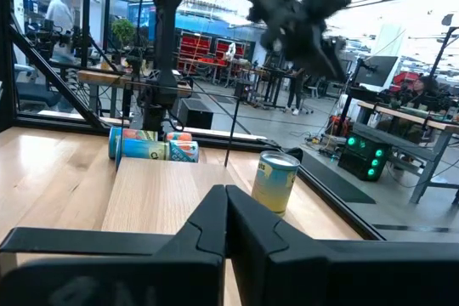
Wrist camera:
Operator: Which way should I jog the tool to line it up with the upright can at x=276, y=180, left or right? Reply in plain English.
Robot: Relative to the gripper, the upright can at x=276, y=180 is on the right.
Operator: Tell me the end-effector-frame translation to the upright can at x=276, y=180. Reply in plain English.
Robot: The hand-frame displacement from the fingertips to the upright can at x=276, y=180 is 11.2 cm right, 14.8 cm down and 31.7 cm forward.
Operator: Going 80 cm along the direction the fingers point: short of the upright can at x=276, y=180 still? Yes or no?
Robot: No
